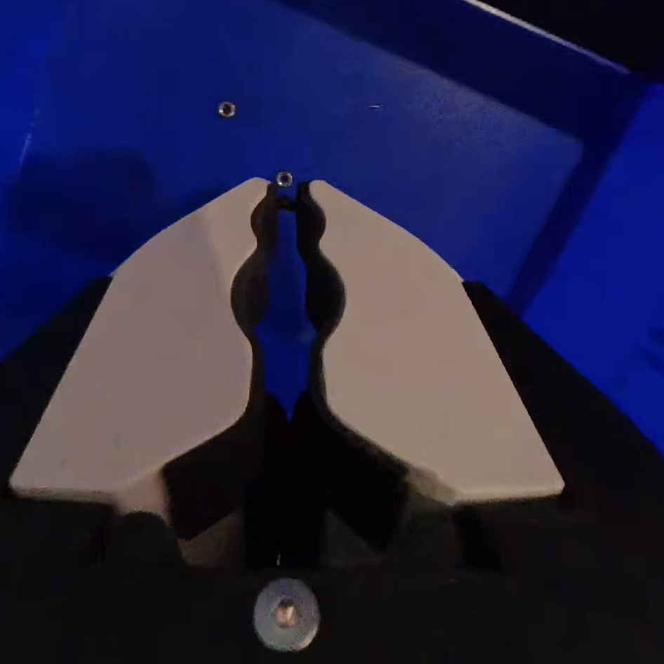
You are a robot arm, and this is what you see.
If you stretched a string from pixel column 519, row 174 straight to pixel column 368, row 181, how long would it be?
[A] 2.0 inches [B] 2.9 inches
-> A
Work out how far pixel column 115, row 354 is from the camera's viewpoint.
[A] 10.0 inches [B] 3.2 inches [C] 5.6 inches
-> B
Which sits further from the lens, pixel column 662, row 500 or pixel column 519, row 174?
[A] pixel column 662, row 500 [B] pixel column 519, row 174
-> B
Pixel column 658, row 301 and pixel column 39, row 460: which one is nearer to the camera?
[A] pixel column 658, row 301 [B] pixel column 39, row 460
-> B
Is the camera more than 10 inches away from pixel column 368, row 181?
[A] Yes [B] No
-> B
Kindly provide the distance between pixel column 460, row 218 and pixel column 115, row 354.
[A] 5.6 inches [B] 16.9 inches [C] 9.7 inches
-> A
distance from camera to pixel column 460, row 218?
[A] 7.6 inches [B] 3.6 inches
-> A
Report the point-to-point distance between pixel column 658, row 301 and pixel column 39, row 460.
[A] 3.9 inches [B] 2.6 inches [C] 9.1 inches [D] 5.9 inches
-> D
